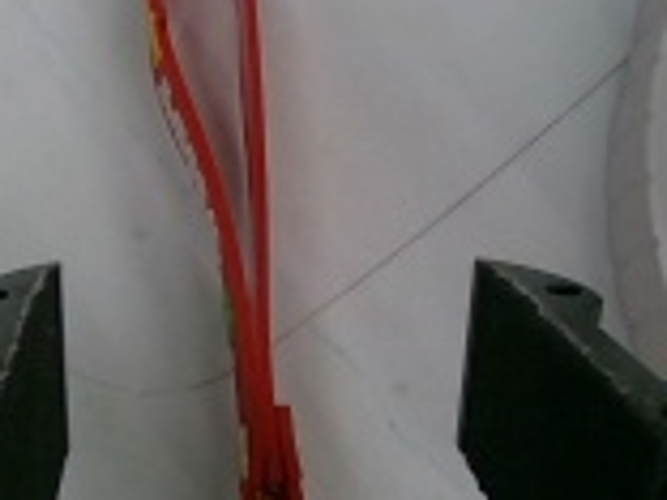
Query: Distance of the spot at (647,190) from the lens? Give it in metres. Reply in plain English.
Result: It's 0.150 m away.
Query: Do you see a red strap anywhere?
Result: yes
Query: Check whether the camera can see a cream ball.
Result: no
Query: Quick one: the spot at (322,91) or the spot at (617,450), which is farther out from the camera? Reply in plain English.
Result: It's the spot at (322,91).
